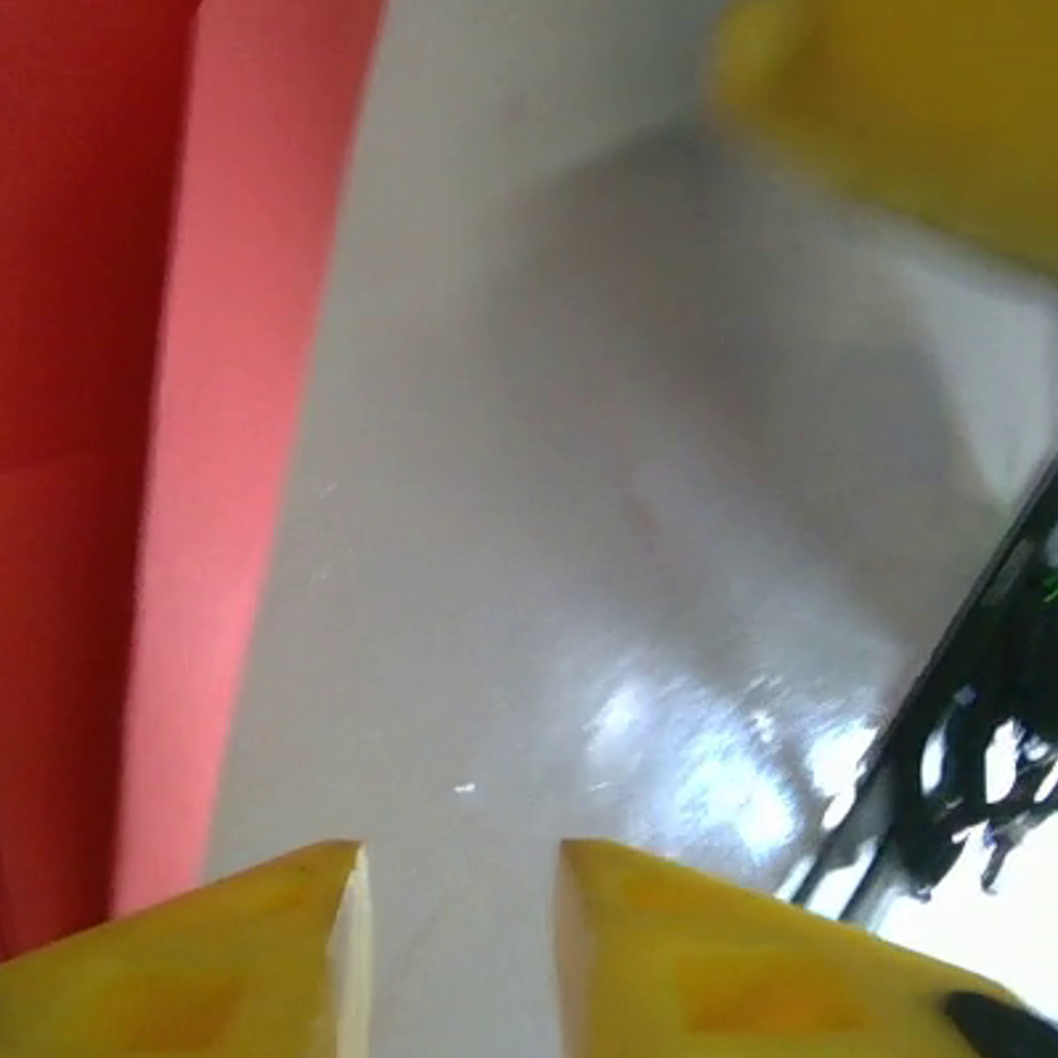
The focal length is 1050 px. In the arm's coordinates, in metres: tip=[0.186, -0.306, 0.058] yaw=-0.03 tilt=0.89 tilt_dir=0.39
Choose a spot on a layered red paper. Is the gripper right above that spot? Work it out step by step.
Layered red paper: pixel (99, 75)
Going straight down, the gripper lands at: (178, 771)
Error right in the picture: about -0.007 m
Error up in the picture: about 0.077 m
Picture right, in the arm's axes = (cos(yaw), sin(yaw)) = (cos(-0.03), sin(-0.03)) = (1.000, -0.030)
Picture up, in the arm's axes = (-sin(yaw), cos(yaw)) = (0.030, 1.000)
Move = error right * picture right + error up * picture up = -0.007 * (1.000, -0.030) + 0.077 * (0.030, 1.000) = (-0.005, 0.077) m
New position = tip + move = (0.186, -0.306) + (-0.005, 0.077) = (0.181, -0.229) m
Distance to move = sqrt((-0.005)^2 + 0.077^2) = 0.077 m
Lined up (within 0.02 m)? 0.077 >= 0.02, so no
